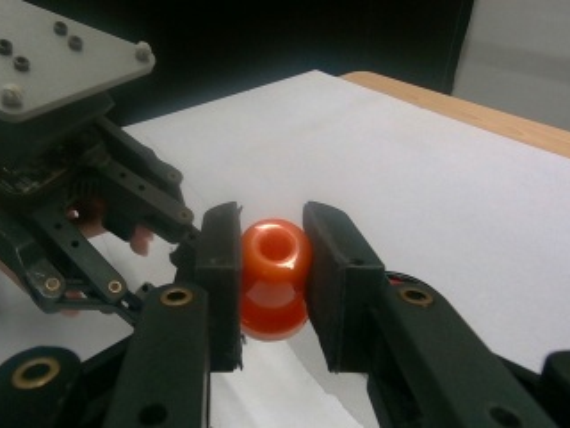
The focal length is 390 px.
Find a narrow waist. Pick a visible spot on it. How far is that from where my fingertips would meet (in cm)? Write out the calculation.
Where the fingertips would meet: at (268, 236), depth ≈ 11.2 cm
Narrow waist: at (275, 279), depth ≈ 9.0 cm
Ahead = object depth − fingertip depth = 9.0 − 11.2 = -2.2 cm
Right of the fingertips ≈ 0.0 cm
Down from the fingertips ≈ 0.9 cm
Straight-line distance = √(ahead² + right² + down²) = √((-2.2)² + 0.0² + 0.9²) = 2.4 cm
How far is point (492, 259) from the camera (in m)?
0.26
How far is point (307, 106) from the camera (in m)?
0.49
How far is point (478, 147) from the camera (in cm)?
38.0
